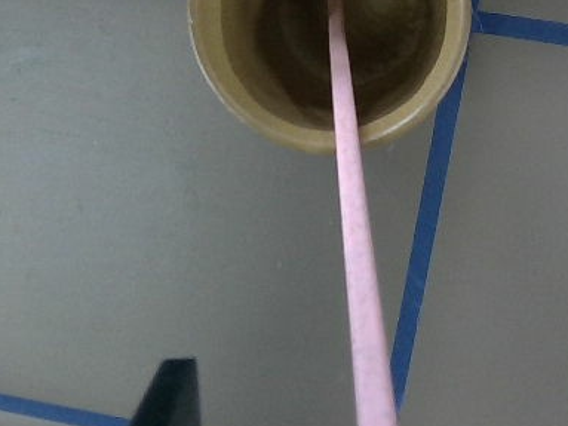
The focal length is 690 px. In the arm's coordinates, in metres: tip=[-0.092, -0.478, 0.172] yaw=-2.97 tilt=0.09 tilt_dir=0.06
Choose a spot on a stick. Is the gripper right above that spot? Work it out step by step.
Stick: pixel (356, 261)
Spot straight below the gripper: (383, 376)
Error right in the picture ≈ -0.006 m
Error up in the picture ≈ 0.025 m
Picture right, in the arm's axes = (cos(yaw), sin(yaw)) = (cos(-2.97), sin(-2.97)) = (-0.985, -0.171)
Picture up, in the arm's axes = (-sin(yaw), cos(yaw)) = (0.171, -0.985)
Move = error right × picture right + error up × picture up = -0.006 × (-0.985, -0.171) + 0.025 × (0.171, -0.985) = (0.010, -0.024) m
New position = tip + move = (-0.092, -0.478) + (0.010, -0.024) = (-0.082, -0.502) m
Length of the move = √(0.010² + (-0.024)²) = 0.026 m
Lined up (within 0.02 m)? 0.026 ≥ 0.02, so no
